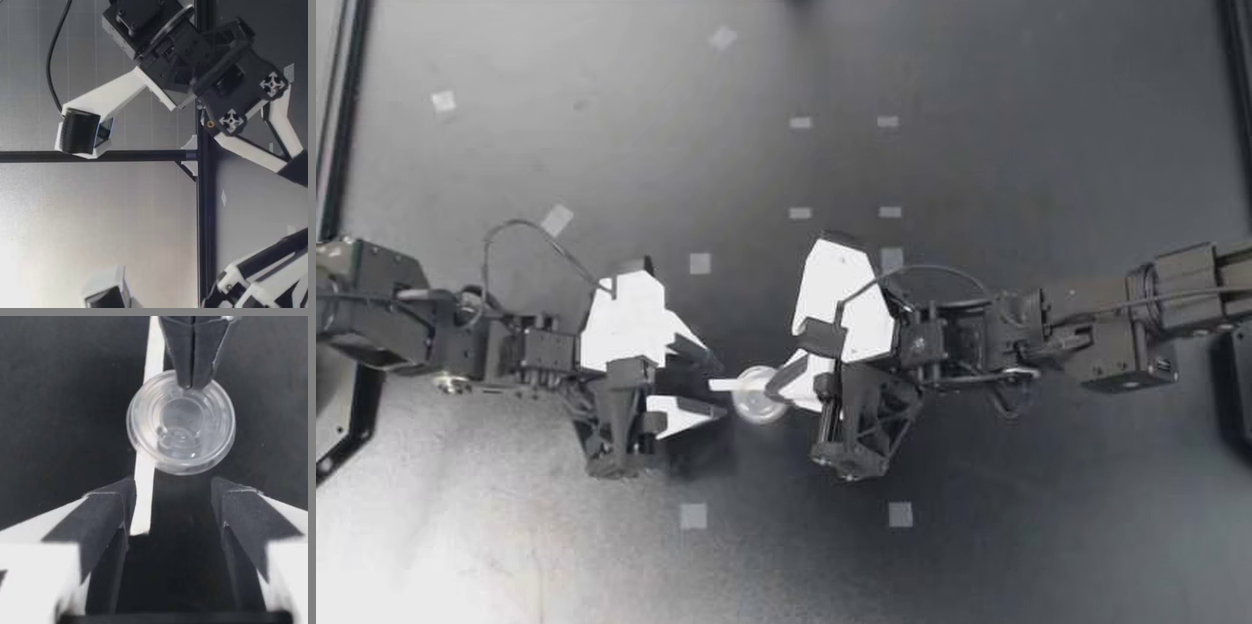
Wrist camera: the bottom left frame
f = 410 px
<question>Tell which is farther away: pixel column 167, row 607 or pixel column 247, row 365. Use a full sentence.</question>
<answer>As for pixel column 167, row 607 and pixel column 247, row 365, the farther away is pixel column 247, row 365.</answer>
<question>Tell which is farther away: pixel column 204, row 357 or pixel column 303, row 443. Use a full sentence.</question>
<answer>As for pixel column 204, row 357 and pixel column 303, row 443, the farther away is pixel column 303, row 443.</answer>
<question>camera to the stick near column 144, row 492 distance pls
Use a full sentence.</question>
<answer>The stick near column 144, row 492 sits 0.19 m from the camera.</answer>
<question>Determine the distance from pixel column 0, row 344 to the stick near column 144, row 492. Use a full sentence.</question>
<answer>The 3D distance between pixel column 0, row 344 and the stick near column 144, row 492 comes to 0.10 m.</answer>
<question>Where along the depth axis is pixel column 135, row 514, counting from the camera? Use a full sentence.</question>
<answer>Measured from the camera, pixel column 135, row 514 is 0.19 m away.</answer>
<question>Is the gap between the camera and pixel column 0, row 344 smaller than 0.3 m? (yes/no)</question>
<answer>yes</answer>
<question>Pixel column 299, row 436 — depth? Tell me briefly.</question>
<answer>Pixel column 299, row 436 is at a depth of 0.20 m.</answer>
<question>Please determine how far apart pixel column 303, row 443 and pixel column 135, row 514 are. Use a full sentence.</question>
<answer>Measured point to point, pixel column 303, row 443 and pixel column 135, row 514 are 0.09 m apart.</answer>
